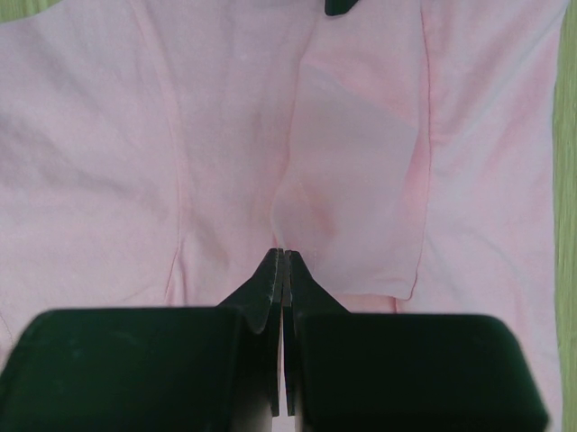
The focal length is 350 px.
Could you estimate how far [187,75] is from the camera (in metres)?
0.211

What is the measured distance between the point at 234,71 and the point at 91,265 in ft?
0.486

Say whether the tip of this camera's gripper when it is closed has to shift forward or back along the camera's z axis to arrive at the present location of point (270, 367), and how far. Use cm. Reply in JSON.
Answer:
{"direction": "back", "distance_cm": 8.5}

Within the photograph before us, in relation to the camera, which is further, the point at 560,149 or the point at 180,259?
the point at 560,149

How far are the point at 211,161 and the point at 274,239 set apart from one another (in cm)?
6.4

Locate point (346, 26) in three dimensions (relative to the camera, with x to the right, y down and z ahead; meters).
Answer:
(0.035, -0.117, 0.217)

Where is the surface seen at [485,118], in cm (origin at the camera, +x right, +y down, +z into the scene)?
(14.0, -7.0, 25.1)

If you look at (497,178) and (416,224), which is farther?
(497,178)

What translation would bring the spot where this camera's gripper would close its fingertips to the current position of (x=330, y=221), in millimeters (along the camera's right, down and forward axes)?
(27, -14, 66)

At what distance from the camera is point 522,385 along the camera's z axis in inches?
1.21

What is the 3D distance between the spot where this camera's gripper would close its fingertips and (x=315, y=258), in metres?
0.068

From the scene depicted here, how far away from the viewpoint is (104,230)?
0.213 m

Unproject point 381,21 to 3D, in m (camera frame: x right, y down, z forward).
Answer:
(0.057, -0.122, 0.219)

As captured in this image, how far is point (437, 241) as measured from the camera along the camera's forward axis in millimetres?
252

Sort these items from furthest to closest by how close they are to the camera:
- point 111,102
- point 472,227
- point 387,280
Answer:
1. point 472,227
2. point 387,280
3. point 111,102

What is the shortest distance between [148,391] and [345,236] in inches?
7.59

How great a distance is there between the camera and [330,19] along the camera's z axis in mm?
219

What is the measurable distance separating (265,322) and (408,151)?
181mm

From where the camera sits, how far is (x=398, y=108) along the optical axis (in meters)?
0.218

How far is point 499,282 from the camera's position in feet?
0.867

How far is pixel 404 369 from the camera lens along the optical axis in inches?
1.24

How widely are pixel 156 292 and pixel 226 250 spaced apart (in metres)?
0.051

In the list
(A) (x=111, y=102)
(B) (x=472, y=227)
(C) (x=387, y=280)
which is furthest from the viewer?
(B) (x=472, y=227)

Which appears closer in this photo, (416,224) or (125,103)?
(125,103)

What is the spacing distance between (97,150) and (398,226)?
0.191 metres

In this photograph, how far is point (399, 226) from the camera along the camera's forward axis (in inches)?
8.99

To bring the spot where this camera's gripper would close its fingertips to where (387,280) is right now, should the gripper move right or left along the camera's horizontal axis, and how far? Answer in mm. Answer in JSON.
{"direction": "right", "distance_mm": 67}
